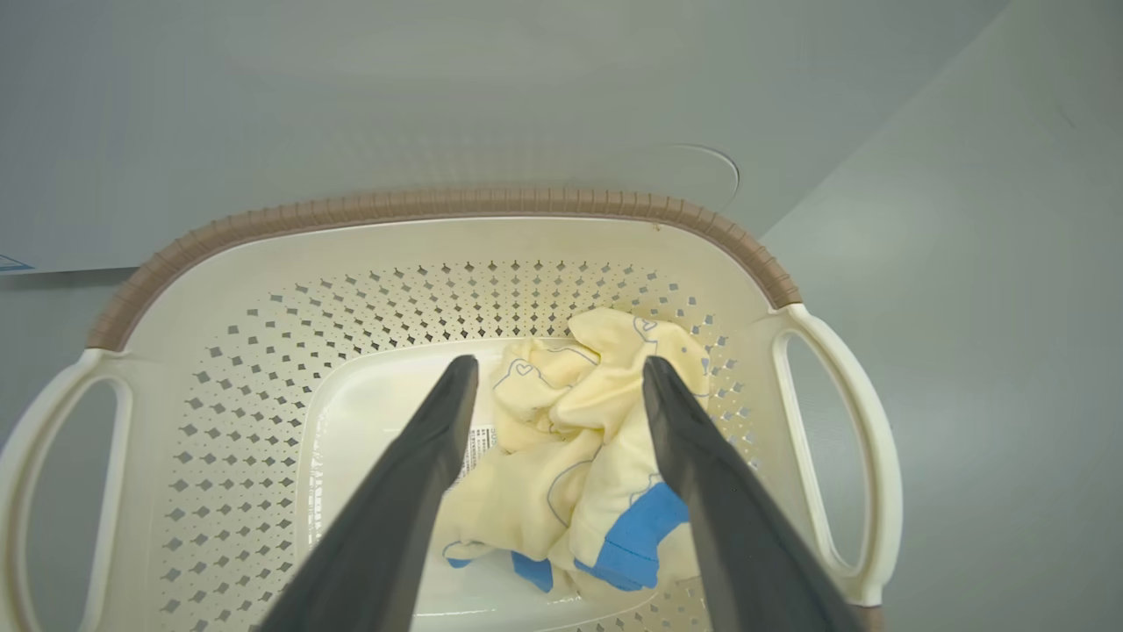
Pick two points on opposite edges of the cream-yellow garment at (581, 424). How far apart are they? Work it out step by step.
True size ≈ 12.9 cm
Endpoints: (542, 560), (614, 310)
Apparent size = √((614 - 542)² + (560 - 310)²) = 260 px
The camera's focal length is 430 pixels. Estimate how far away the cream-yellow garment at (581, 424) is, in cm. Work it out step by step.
Distance from the camera = focal length × true size / apparent size = 430 × 12.9 / 260 = 21.3 cm
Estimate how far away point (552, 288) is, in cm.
24.0
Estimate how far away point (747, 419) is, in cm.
19.0
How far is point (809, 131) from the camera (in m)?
0.22
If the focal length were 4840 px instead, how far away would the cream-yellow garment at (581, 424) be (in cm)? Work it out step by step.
Distance from the camera = focal length × true size / apparent size = 4840 × 12.9 / 260 = 240.1 cm
